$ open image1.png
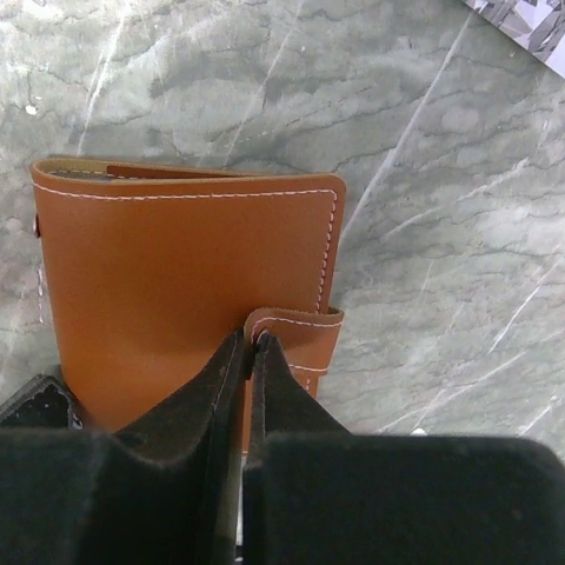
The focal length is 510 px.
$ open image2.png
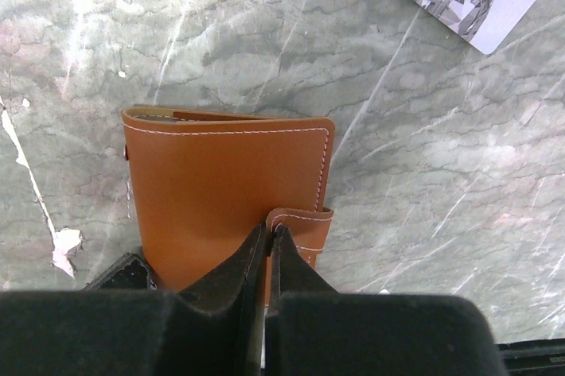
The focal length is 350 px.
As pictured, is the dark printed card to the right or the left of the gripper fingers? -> right
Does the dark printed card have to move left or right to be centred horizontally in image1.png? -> left
